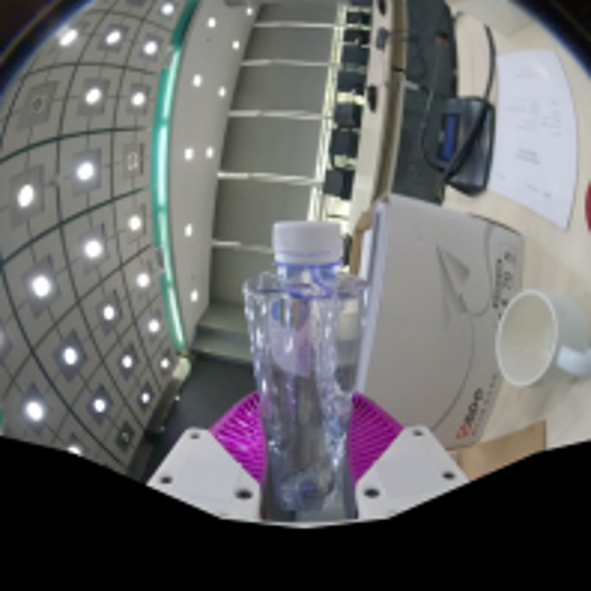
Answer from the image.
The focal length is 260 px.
Seen from the camera, pixel (186, 207) lies at a depth of 3.68 metres.
The grey box-like block at (434, 311) lies at a distance from the green light strip at (162, 177) of about 3.56 metres.
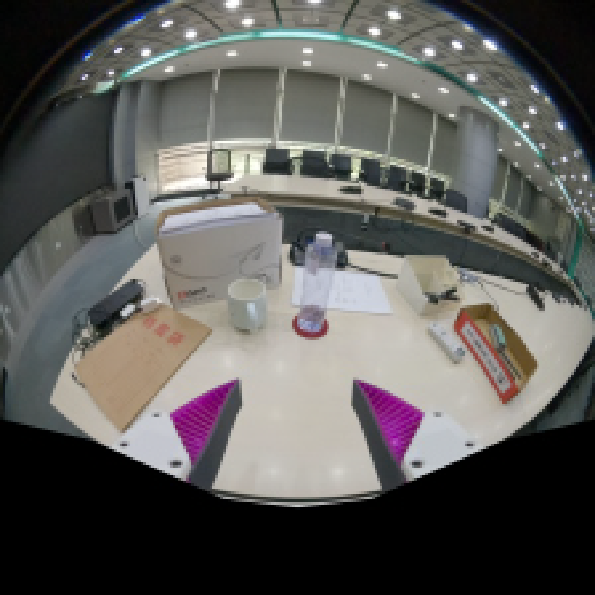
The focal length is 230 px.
Seen from the camera, the glossy white cup at (248, 304) lies at a depth of 0.48 metres.
The glossy white cup at (248, 304) lies at a distance from pixel (375, 208) of about 1.69 metres.
